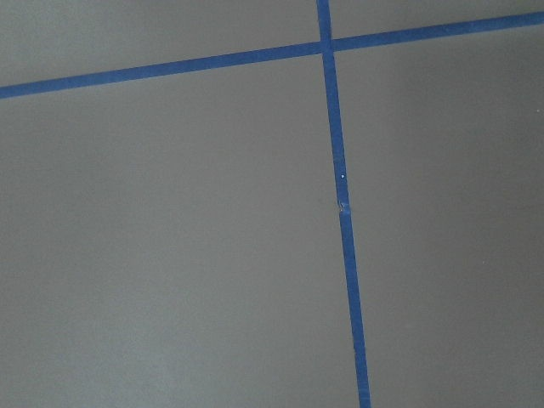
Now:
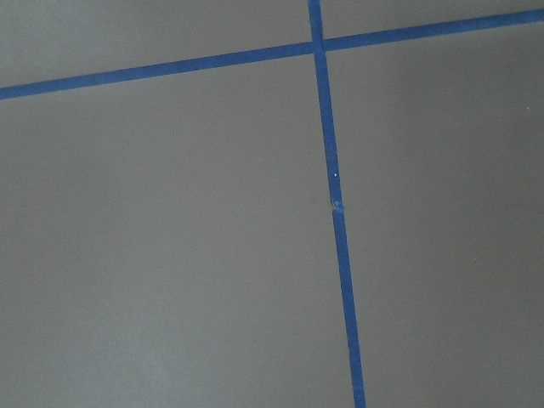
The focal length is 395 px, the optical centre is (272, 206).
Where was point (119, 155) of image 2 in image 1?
[125, 155]
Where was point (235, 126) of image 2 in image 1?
[242, 126]
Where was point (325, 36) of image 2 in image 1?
[333, 37]
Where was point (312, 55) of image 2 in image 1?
[320, 55]
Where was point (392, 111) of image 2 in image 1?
[400, 113]
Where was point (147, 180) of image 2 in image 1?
[153, 180]
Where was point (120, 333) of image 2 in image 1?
[125, 333]
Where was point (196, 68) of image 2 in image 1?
[203, 67]
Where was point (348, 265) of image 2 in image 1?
[354, 267]
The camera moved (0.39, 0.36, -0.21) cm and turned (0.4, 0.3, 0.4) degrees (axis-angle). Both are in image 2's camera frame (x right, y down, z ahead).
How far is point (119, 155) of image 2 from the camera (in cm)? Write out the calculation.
Match in image 1: (125, 155)
Lens distortion: small
Without the rotation = (125, 155) rotated by (-0.4, -0.3, -0.4) degrees = (122, 159)
Shift in y = 159 − 155 = 4 px, too small to triangulate
Depth by eye ≈ 34.7 cm
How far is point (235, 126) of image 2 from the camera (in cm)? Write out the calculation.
Match in image 1: (242, 126)
Lens distortion: small
Without the rotation = (242, 126) rotated by (-0.4, -0.3, -0.4) degrees = (239, 129)
Shift in x = 239 − 235 = 4 px, too small to triangulate
Depth by eye ≈ 33.9 cm
